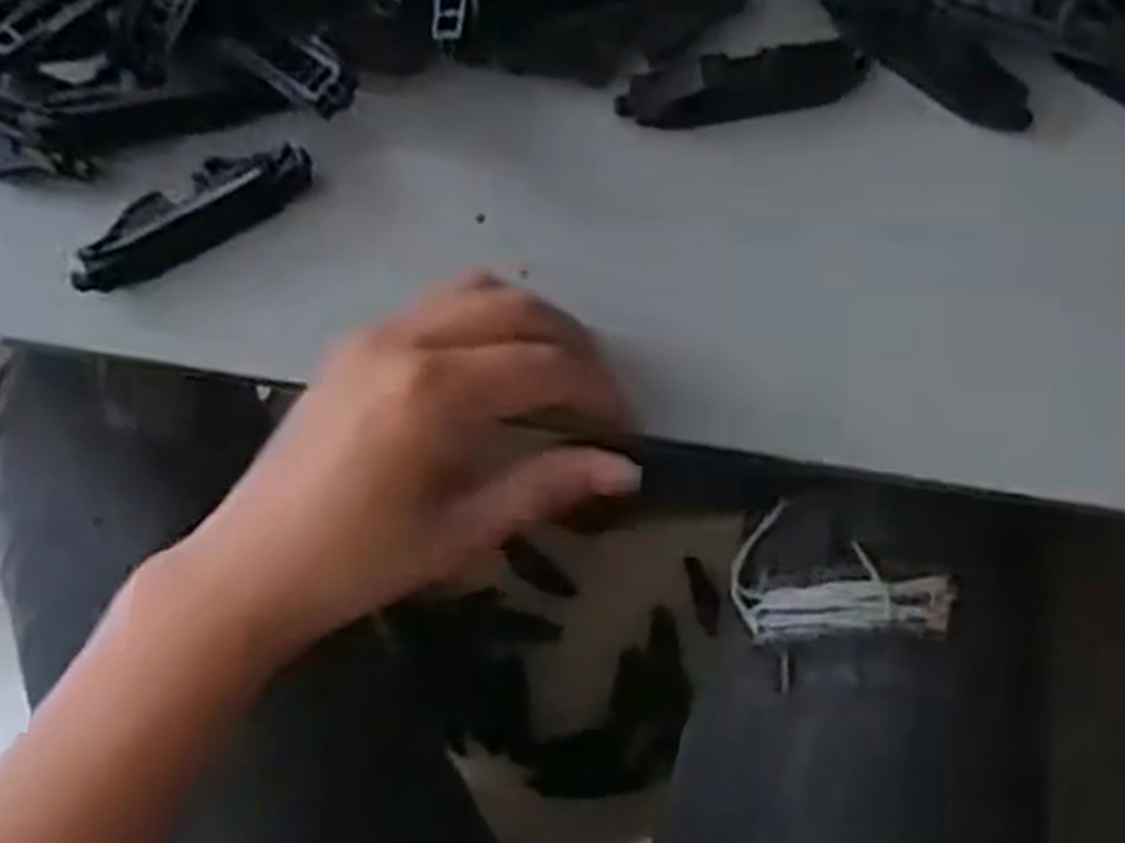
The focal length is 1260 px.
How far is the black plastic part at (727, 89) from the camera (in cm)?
41.6
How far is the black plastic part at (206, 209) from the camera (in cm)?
40.1
